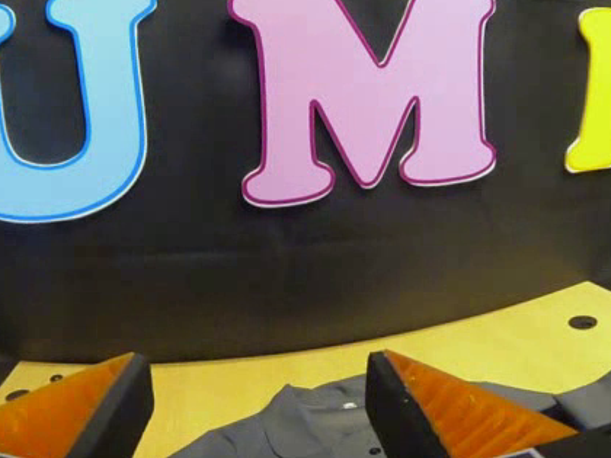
[request] How far off is the spot at pixel (482, 194) from whoever took this picture (mm)?
[reply] ~664 millimetres
[request] Given the spot at pixel (29, 332) and the spot at pixel (246, 74), return the one farther from the camera.
[reply] the spot at pixel (29, 332)
[request] Compute the depth of the spot at pixel (134, 271) in camera coordinates. Give it in mm.
[reply] ~601 millimetres
